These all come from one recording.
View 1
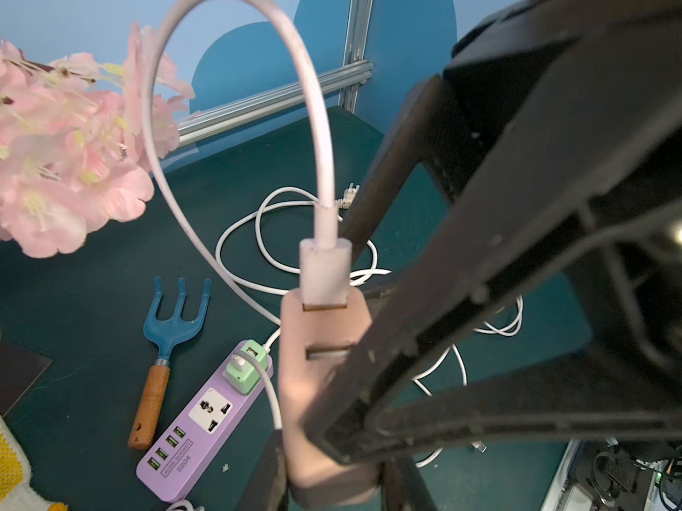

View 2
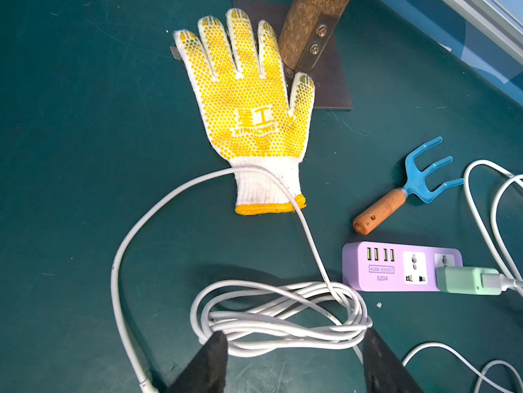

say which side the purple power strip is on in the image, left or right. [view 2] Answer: right
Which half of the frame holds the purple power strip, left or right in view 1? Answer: left
